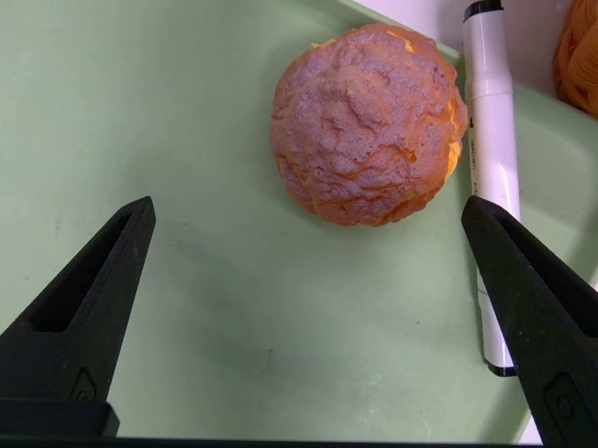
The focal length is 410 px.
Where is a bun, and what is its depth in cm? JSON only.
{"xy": [365, 125], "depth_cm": 12.2}
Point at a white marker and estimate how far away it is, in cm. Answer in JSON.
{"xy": [490, 156], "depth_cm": 15.8}
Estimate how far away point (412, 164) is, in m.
0.127
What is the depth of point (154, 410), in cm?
18.1
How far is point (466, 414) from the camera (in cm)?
18.0
